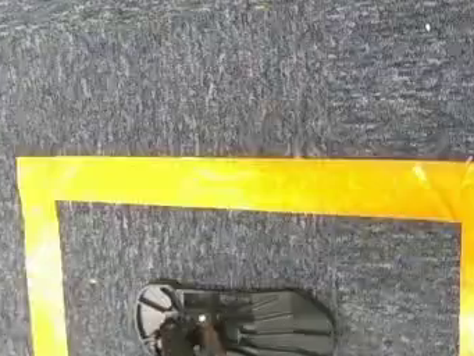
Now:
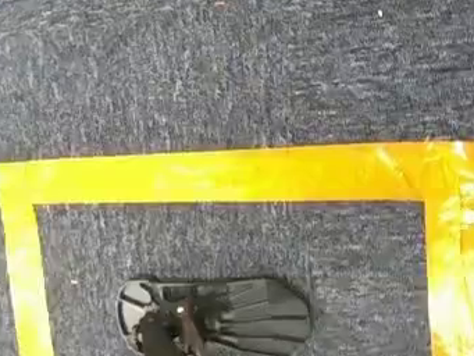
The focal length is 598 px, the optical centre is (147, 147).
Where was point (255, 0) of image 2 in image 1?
[296, 6]
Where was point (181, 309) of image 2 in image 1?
[203, 317]
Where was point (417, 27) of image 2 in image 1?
[466, 43]
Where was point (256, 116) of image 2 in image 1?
[290, 125]
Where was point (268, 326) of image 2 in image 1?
[291, 339]
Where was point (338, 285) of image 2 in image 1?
[365, 303]
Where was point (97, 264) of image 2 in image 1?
[118, 265]
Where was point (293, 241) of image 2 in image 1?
[322, 255]
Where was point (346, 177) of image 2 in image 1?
[381, 193]
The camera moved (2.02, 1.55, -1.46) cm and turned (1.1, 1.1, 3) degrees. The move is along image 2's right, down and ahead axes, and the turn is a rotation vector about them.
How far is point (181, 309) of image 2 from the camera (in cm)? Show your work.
In image 1: (203, 317)
Lens distortion: small
With the camera's turn undone = (203, 317) rotated by (-1.1, -1.1, -3) degrees = (201, 326)
Parallax in x = 201 − 181 = 20 px
Pixels from centre = 201 − 147 = 54 px
Depth = (focal length × move right − pixels from centre × move ahead) ÷ parallax = (598 × 2.02 − 54 × (-1.46)) ÷ 20 = (1207.96 − (-78.84)) ÷ 20 = 1286.8 ÷ 20 = 64.3 cm
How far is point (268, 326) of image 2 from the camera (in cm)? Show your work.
In image 1: (291, 339)
Lens distortion: small
With the camera's turn undone = (291, 339) rotated by (-1.1, -1.1, -3) degrees = (290, 343)
Parallax in x = 290 − 268 = 22 px
Pixels from centre = 290 − 147 = 143 px
Depth = (focal length × move right − pixels from centre × move ahead) ÷ parallax = (598 × 2.02 − 143 × (-1.46)) ÷ 22 = (1207.96 − (-208.78)) ÷ 22 = 1416.74 ÷ 22 = 64.4 cm
